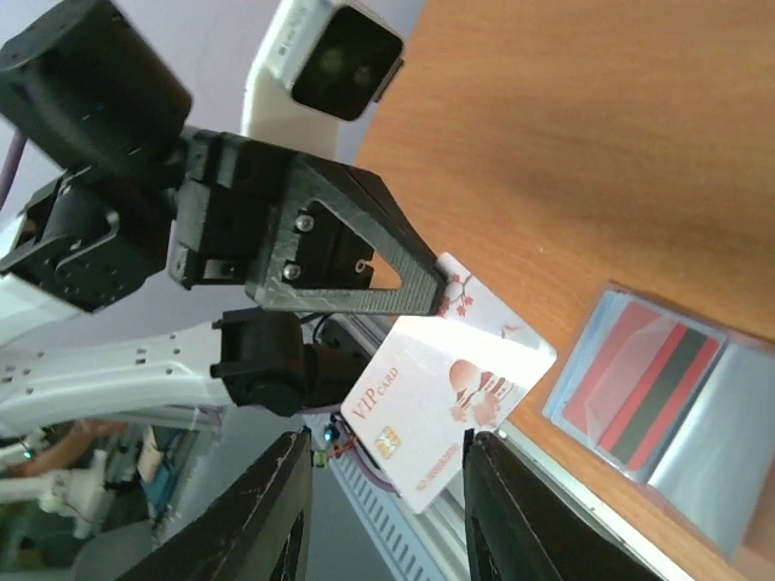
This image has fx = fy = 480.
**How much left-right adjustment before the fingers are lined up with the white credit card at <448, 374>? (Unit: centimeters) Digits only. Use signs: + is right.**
2.1

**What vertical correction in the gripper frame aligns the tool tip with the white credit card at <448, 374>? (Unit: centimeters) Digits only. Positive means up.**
-2.7

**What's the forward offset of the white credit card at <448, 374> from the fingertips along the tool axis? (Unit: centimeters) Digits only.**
6.5

